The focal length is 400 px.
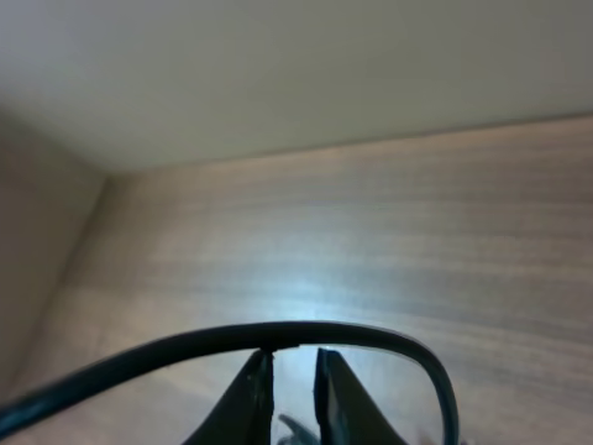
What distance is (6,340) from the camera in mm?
814

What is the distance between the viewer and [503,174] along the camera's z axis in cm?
43.0

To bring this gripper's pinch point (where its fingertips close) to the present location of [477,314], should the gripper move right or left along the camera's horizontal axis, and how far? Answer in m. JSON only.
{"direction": "right", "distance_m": 0.175}

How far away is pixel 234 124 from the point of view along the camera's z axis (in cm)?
62.0

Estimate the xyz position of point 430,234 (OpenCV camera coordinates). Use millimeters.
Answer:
(150, 13, 449)

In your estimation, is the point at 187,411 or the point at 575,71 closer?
the point at 575,71

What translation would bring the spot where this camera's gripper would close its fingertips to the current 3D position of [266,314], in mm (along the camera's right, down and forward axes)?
(-40, 87, 436)

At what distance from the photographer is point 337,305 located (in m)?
0.476

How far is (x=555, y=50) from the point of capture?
358 millimetres

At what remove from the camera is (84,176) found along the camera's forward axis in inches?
36.53

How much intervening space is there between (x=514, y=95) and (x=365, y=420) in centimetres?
45.1

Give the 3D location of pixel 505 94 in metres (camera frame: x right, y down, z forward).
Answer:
(0.222, -0.135, 0.420)

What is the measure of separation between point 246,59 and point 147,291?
16.91 inches

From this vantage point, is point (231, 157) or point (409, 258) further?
point (231, 157)

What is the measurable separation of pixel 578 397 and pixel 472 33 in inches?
12.79

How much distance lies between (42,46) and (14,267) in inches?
19.11

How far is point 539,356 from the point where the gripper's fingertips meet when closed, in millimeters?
336

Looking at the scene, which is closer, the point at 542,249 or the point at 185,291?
the point at 542,249

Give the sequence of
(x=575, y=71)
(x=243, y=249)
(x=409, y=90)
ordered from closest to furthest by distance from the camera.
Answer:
(x=575, y=71)
(x=409, y=90)
(x=243, y=249)

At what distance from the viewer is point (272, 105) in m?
0.551

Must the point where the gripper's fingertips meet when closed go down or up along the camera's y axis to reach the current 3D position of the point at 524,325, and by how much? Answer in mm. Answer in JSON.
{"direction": "down", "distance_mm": 59}

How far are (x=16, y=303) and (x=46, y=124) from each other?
0.374 m

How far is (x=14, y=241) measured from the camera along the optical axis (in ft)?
2.692

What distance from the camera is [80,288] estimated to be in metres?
0.825

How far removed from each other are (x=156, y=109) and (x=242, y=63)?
0.220 metres

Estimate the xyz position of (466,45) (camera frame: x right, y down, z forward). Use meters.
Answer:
(0.162, -0.169, 0.379)

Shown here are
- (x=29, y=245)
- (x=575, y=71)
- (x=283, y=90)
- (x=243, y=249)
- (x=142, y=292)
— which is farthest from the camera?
(x=29, y=245)
